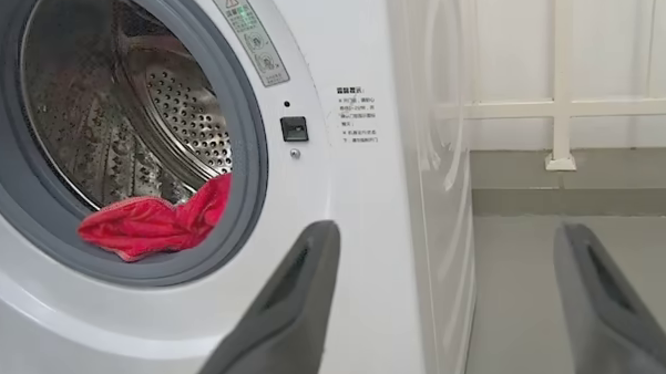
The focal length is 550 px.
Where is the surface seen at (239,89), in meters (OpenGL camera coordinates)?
(-0.075, 0.081, -0.460)

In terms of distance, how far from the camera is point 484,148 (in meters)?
1.301

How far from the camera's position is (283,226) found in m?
0.510

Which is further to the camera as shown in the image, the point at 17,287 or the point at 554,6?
the point at 554,6

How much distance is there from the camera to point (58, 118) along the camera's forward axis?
710mm

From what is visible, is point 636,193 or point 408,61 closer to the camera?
point 408,61

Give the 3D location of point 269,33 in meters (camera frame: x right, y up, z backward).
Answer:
(-0.049, 0.120, -0.433)

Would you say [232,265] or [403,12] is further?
[232,265]

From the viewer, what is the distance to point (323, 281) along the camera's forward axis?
0.288 ft

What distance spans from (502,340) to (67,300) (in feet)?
1.876

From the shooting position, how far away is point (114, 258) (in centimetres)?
61.6

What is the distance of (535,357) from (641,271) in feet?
0.960

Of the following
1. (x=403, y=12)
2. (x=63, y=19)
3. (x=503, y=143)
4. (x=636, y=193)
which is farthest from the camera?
(x=503, y=143)

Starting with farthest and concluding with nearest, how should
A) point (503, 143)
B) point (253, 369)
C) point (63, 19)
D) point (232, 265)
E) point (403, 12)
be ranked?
point (503, 143) > point (63, 19) > point (232, 265) > point (403, 12) > point (253, 369)

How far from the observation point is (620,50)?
3.628ft

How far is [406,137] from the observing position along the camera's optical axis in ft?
1.407

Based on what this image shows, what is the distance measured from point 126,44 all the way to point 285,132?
469mm

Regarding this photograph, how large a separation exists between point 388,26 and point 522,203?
32.96 inches

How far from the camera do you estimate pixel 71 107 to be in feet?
2.490

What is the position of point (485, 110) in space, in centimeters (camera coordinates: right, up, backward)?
(33.3, 16.9, -115.6)

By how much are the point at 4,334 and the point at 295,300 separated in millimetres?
694

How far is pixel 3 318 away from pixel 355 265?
0.411 metres

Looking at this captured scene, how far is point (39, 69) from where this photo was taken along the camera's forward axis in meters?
0.658
